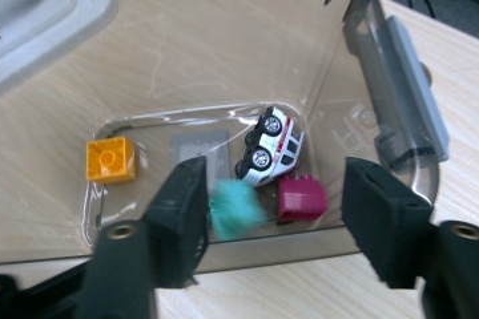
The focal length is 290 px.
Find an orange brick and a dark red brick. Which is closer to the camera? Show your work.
Orange brick: pixel (111, 160), depth ≈ 23.4 cm
Dark red brick: pixel (300, 197), depth ≈ 20.3 cm
Depths: 20.3 < 23.4
Answer: dark red brick
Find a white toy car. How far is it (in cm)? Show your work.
Position in the image: (272, 145)
Edge pixels: (249, 181), (293, 119)
Size in pixels = √((293 - 249)² + (181 - 119)²) = 76 px
Real size ≈ 6.0 cm
Distance = focal length × real size / size in pixels = 290 × 6.0 / 76 = 22.9 cm
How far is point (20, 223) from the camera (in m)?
0.24
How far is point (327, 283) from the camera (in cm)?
21.7
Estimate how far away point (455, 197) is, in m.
0.24
